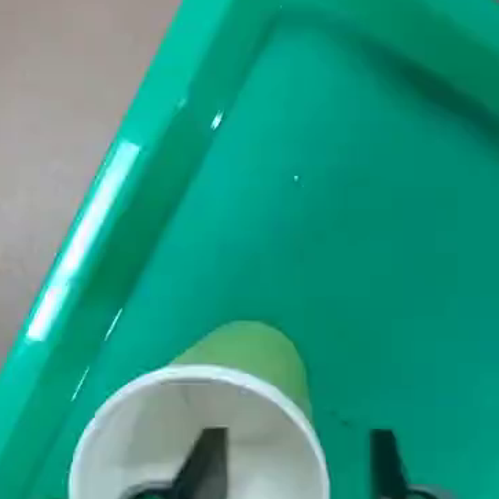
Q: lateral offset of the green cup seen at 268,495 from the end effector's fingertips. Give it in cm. left 1.1cm
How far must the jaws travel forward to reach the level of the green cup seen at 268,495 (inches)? around 0.3in
